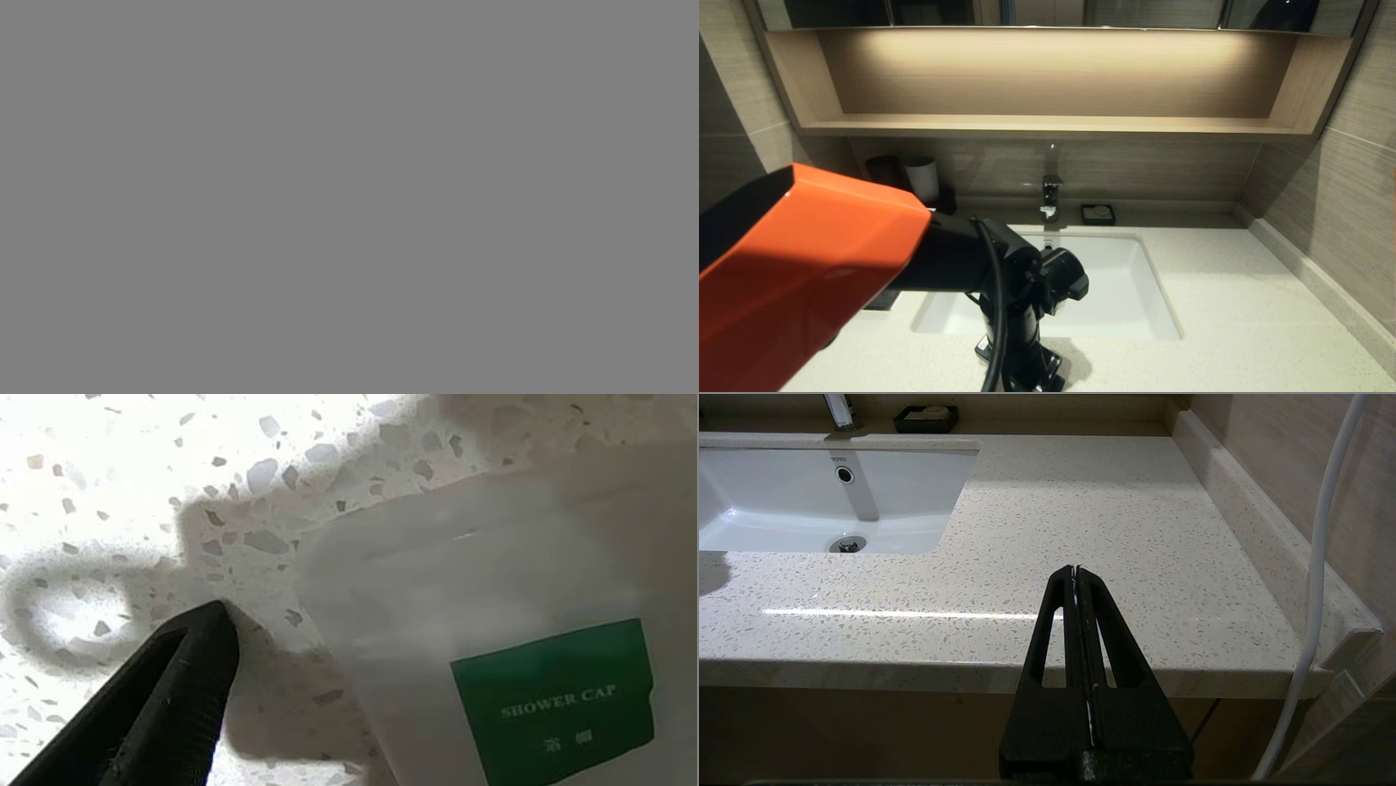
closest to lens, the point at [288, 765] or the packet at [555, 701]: The packet at [555, 701].
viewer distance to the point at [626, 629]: 12 centimeters.
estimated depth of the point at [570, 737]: 12 centimeters.
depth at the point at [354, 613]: 13 centimeters.
